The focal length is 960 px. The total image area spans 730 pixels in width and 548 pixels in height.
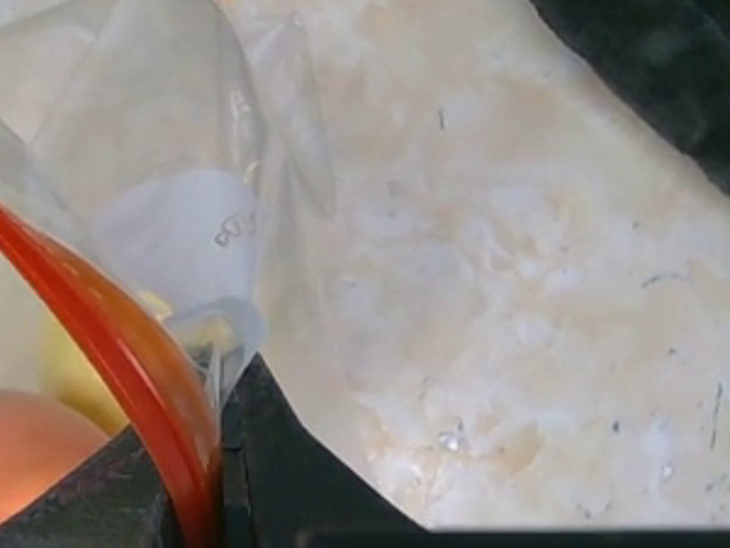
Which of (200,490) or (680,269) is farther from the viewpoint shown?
(680,269)

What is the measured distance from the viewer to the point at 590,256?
0.371 m

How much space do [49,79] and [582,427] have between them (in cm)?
23.5

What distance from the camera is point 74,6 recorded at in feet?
1.099

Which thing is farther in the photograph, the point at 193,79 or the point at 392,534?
the point at 193,79

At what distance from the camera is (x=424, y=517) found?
36.3 cm

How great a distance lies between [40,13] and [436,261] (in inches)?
6.80

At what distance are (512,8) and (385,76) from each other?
0.055 m

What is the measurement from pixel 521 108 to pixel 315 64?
79mm

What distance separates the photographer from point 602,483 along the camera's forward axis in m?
0.374

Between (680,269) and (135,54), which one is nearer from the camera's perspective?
(135,54)

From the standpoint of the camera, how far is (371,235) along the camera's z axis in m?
0.357

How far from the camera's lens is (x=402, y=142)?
1.174 feet

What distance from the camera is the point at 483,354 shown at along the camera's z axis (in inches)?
14.38

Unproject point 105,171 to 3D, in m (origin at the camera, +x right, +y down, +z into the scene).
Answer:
(-0.089, -0.035, 0.319)

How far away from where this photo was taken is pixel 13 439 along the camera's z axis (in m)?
0.232

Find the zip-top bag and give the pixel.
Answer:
(225, 222)

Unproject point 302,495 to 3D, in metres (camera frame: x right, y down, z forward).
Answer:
(-0.006, 0.020, 0.088)
